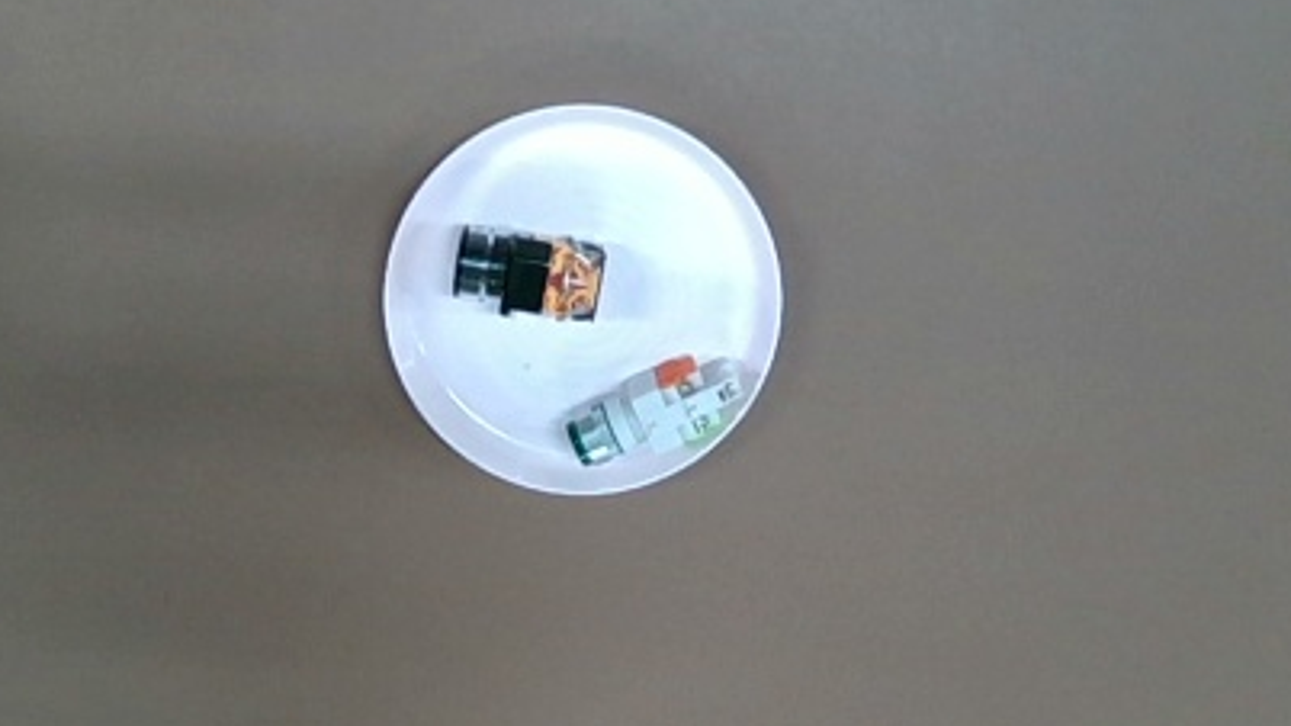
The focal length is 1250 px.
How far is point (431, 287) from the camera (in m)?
0.58
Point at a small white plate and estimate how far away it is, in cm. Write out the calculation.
Pixel: (605, 175)
Opposite edges: (383, 300), (778, 300)
Span in pixels = 778 - 383 = 395 px
Physical span ≈ 18.5 cm
Depth = focal length × physical span / span in pixels = 1250 × 18.5 / 395 = 58.5 cm
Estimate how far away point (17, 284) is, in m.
0.59
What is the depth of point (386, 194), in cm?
57.9
